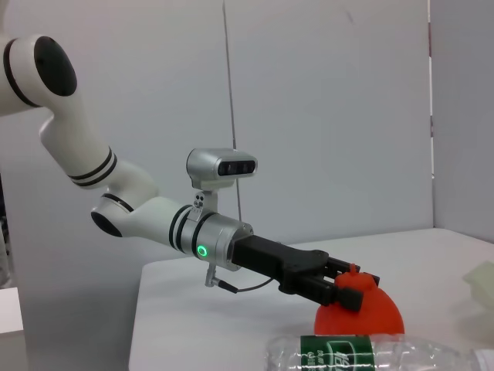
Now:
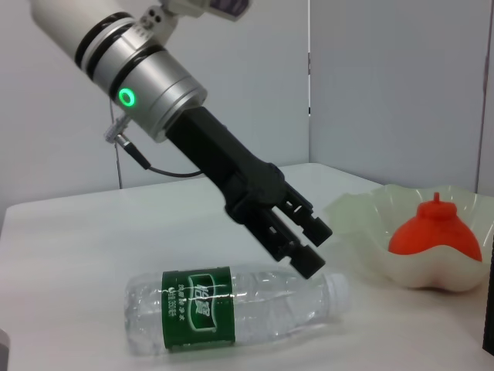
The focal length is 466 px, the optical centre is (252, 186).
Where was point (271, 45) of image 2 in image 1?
[390, 110]
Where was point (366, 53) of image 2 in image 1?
out of view
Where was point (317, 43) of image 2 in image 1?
[440, 107]
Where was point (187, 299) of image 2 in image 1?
[327, 366]
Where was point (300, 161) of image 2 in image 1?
[422, 226]
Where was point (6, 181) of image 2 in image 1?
[144, 241]
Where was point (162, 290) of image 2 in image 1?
[301, 354]
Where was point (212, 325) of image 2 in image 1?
out of view
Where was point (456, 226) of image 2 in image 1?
out of view
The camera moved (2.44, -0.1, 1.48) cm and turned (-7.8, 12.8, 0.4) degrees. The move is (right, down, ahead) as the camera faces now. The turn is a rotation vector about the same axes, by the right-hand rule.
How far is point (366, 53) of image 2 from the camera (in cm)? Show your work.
In image 1: out of view, so can't triangulate
Estimated depth ≈ 82.0 cm
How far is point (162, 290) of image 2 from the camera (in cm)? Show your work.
In image 1: (301, 354)
Lens distortion: small
Without the rotation = (301, 354) rotated by (7.8, -12.8, -0.4) degrees = (197, 285)
Shift in x = 197 − 162 = 35 px
Pixels from centre = 197 − 252 = -55 px
Depth = (focal length × move right − pixels from centre × move ahead) / shift = (466 × 2.44 − (-55) × 1.48) / 35 = (1137.04 − (-81.4)) / 35 = 1218.44 / 35 = 34.8 cm
